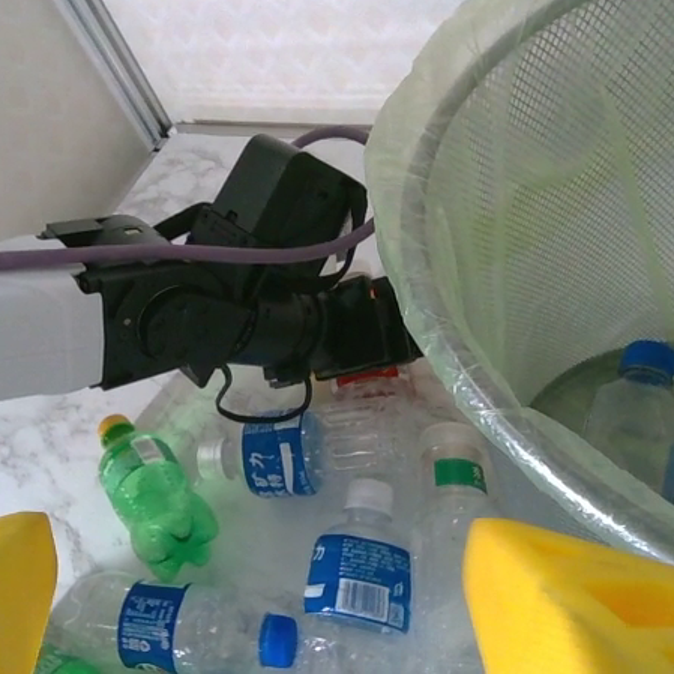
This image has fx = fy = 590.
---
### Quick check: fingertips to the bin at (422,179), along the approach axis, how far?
0.141 meters

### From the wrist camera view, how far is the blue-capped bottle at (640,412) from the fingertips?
0.355 meters

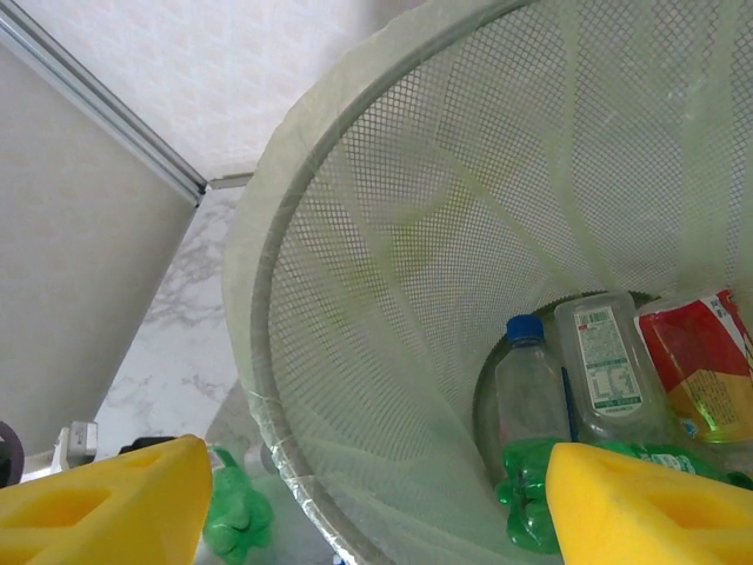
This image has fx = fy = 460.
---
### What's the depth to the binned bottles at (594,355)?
0.335 meters

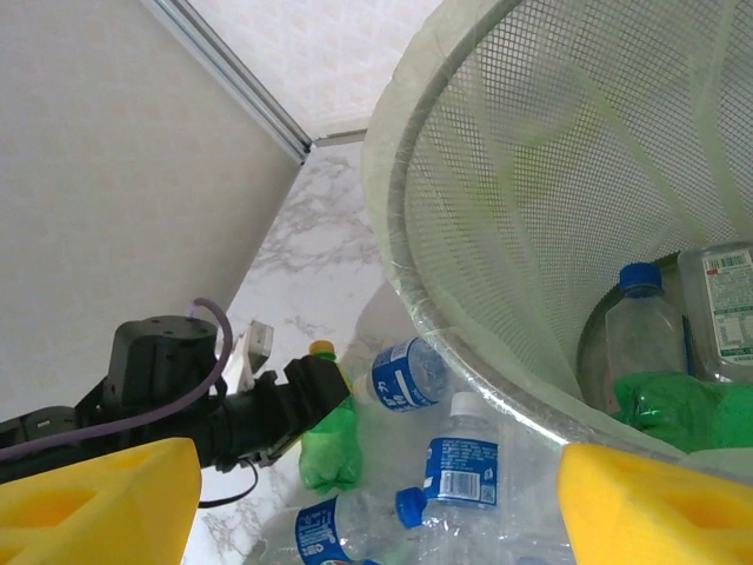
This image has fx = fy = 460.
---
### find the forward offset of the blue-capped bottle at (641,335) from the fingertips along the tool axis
0.232 meters

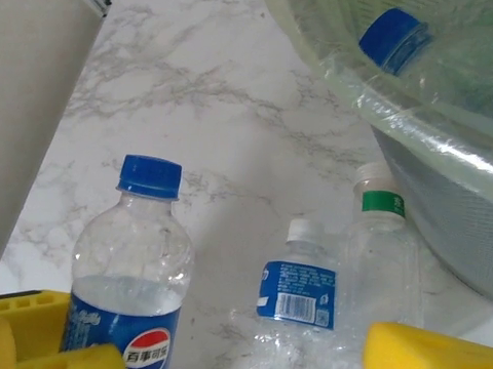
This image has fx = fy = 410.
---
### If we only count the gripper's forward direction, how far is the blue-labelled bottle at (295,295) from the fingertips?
0.182 meters

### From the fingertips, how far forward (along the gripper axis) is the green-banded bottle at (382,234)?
0.237 meters

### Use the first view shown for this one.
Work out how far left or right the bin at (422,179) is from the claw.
Right: 0.057 meters

